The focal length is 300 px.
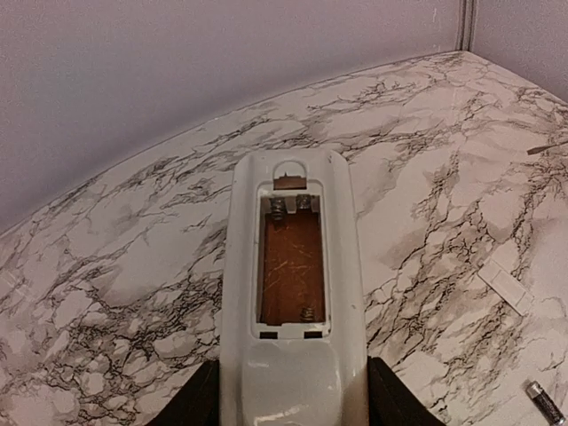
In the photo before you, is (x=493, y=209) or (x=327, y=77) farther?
(x=327, y=77)

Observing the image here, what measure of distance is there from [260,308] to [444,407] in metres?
0.162

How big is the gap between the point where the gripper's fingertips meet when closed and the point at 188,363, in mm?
151

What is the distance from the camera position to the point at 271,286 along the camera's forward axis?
0.099 metres

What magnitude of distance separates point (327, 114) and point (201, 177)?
0.196 metres

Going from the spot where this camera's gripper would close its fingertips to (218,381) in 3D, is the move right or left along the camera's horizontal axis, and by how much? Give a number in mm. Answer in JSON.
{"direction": "left", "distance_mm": 24}

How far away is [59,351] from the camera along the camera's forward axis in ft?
0.725

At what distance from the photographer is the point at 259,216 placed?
107 mm

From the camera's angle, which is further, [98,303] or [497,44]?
[497,44]

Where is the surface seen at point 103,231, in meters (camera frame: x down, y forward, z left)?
(0.015, 0.324, 0.232)

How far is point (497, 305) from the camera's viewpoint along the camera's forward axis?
0.193 m

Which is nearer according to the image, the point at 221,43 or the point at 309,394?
the point at 309,394

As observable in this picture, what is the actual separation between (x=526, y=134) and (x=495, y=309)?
0.956ft

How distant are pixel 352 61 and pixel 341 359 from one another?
56.9cm

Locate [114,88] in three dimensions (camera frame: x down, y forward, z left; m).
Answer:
(-0.201, 0.376, 0.269)

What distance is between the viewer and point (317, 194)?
0.110m

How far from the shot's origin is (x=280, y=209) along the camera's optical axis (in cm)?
11.2

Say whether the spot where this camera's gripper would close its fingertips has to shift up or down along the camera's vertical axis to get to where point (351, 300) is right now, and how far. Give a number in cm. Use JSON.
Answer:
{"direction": "up", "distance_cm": 2.7}

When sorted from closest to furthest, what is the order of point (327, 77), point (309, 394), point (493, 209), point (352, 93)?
point (309, 394)
point (493, 209)
point (352, 93)
point (327, 77)

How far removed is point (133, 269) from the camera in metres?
0.277

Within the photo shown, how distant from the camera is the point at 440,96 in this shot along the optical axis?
0.408m

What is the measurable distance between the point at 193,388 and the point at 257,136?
36.2 cm

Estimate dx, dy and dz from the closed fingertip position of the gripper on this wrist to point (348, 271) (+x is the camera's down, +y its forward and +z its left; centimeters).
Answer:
(-3.6, 0.4, -1.8)

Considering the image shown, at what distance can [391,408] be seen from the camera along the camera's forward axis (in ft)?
0.210

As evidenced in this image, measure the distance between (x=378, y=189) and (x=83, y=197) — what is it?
415 millimetres

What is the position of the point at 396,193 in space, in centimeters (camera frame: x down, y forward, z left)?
(-2.7, 28.8, -10.7)

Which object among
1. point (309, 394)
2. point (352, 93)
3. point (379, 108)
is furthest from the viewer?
point (352, 93)
